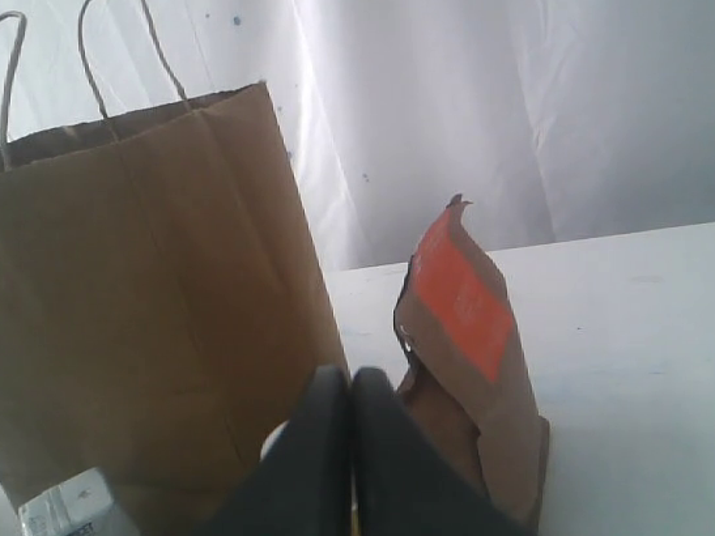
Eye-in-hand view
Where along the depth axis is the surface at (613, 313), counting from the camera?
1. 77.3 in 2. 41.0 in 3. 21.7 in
3
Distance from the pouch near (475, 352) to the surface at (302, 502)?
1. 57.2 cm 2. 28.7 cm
2
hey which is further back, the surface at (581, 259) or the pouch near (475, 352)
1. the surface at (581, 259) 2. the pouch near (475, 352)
1
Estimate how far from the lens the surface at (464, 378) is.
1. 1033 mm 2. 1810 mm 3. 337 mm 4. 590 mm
3
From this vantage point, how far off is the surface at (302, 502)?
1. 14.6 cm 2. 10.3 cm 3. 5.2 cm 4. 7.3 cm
4
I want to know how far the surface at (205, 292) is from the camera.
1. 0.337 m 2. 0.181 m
1
